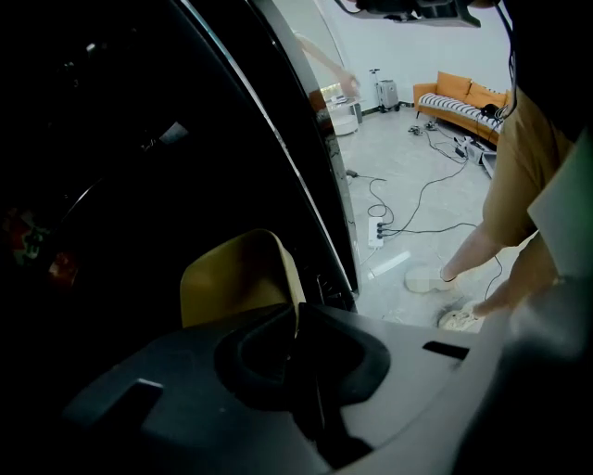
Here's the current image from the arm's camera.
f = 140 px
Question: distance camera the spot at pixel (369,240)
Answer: About 1.00 meters from the camera.

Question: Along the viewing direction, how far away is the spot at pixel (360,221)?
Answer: Roughly 1.13 meters.

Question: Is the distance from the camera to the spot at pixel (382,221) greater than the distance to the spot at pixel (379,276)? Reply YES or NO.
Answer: YES.

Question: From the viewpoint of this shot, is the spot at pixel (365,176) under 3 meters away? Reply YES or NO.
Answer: YES.

